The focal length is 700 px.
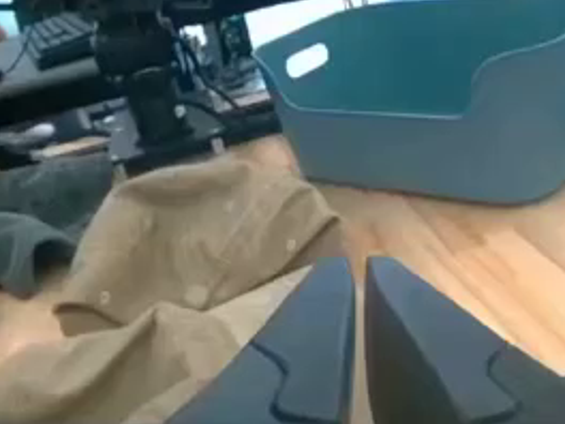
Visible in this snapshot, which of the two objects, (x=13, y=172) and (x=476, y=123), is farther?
(x=13, y=172)

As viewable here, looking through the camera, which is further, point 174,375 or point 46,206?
point 46,206

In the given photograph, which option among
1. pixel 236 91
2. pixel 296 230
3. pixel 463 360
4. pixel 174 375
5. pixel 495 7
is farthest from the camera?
pixel 236 91

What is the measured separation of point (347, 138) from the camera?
51.8cm

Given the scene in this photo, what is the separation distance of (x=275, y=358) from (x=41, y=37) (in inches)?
44.30

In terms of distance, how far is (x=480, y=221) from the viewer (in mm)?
488

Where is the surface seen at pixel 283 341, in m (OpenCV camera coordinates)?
(0.000, 0.014, 0.075)

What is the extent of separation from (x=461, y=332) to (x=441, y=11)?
598 millimetres

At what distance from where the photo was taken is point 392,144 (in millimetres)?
500

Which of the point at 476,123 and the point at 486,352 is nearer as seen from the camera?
the point at 486,352

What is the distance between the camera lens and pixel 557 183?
49.8 centimetres

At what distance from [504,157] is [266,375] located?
0.448 metres

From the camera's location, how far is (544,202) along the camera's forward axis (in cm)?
49.4

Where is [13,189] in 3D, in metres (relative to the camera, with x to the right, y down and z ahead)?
(-0.237, -0.021, 0.617)

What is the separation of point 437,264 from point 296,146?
7.23 inches

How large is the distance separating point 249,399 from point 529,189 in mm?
467

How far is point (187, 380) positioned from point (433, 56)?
1.350 feet

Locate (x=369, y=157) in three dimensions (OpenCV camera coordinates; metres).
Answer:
(0.065, -0.041, 0.516)

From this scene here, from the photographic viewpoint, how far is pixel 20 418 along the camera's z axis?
34.2 centimetres

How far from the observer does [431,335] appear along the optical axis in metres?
0.079

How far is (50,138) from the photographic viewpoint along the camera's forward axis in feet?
3.082

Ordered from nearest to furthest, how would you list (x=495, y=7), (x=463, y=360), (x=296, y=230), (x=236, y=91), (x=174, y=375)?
1. (x=463, y=360)
2. (x=174, y=375)
3. (x=296, y=230)
4. (x=495, y=7)
5. (x=236, y=91)

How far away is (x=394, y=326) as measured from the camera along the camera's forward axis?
0.087 meters
